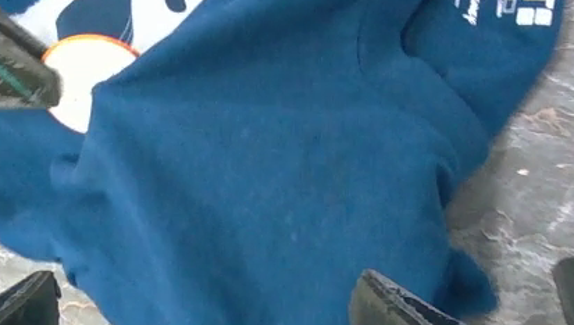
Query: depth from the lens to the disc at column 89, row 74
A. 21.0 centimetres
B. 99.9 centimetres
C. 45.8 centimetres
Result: A
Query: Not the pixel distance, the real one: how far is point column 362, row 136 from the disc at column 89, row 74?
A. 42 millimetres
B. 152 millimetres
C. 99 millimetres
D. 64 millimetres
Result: C
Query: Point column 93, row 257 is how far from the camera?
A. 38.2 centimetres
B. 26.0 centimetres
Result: B
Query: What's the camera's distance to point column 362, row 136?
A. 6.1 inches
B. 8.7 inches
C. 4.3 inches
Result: B
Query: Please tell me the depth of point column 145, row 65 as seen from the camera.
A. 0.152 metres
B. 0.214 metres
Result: B
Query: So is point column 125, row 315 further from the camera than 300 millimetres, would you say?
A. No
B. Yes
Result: A
